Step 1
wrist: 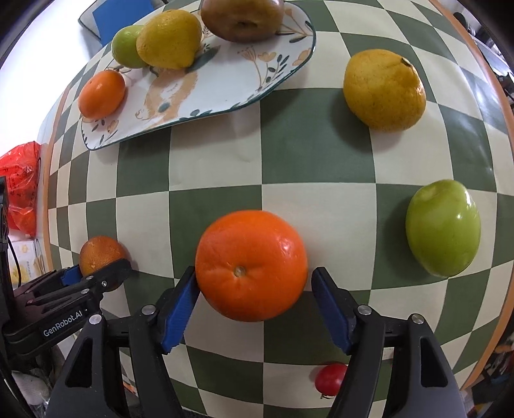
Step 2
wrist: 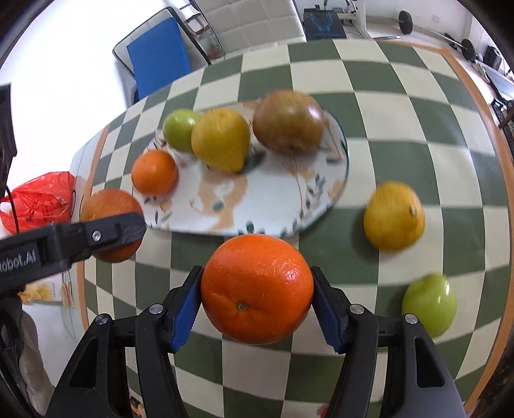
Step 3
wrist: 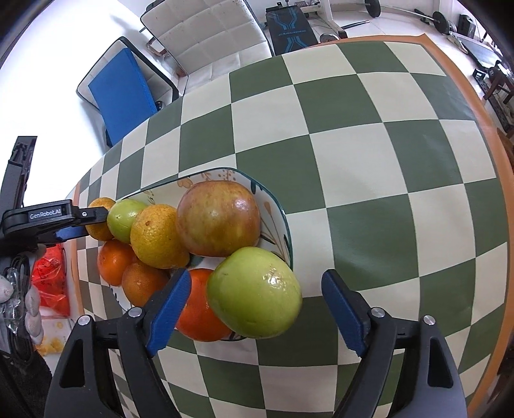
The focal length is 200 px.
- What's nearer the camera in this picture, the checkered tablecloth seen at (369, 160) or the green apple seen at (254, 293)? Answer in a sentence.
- Pretty sure it's the green apple.
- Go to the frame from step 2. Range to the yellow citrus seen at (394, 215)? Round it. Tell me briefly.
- Estimated at 12cm.
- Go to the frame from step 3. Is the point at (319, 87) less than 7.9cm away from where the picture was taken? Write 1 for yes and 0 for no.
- 0
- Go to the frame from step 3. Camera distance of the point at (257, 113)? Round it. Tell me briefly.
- Maybe 20cm.
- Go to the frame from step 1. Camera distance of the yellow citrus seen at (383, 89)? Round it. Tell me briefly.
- 7cm from the camera.
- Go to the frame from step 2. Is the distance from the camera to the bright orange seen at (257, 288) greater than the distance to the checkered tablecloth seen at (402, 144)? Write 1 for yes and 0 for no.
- 0
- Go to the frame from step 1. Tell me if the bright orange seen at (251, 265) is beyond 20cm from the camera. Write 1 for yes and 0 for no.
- 0
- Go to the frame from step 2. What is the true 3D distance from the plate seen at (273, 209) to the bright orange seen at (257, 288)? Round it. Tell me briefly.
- Around 11cm.
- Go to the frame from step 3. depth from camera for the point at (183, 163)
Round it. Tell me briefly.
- Somewhere near 23cm.
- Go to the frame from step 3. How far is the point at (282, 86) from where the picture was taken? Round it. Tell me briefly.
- 19cm or so.
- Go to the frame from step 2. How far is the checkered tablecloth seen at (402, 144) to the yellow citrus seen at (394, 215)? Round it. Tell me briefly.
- 11cm
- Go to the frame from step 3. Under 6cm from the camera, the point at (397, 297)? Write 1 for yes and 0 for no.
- 0
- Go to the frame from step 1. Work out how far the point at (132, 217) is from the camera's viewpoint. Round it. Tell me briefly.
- 17cm from the camera.
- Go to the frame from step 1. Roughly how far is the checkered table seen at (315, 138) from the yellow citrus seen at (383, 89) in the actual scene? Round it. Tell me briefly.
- Looks like 6cm.
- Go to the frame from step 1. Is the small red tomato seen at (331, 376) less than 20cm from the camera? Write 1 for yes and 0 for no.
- 1
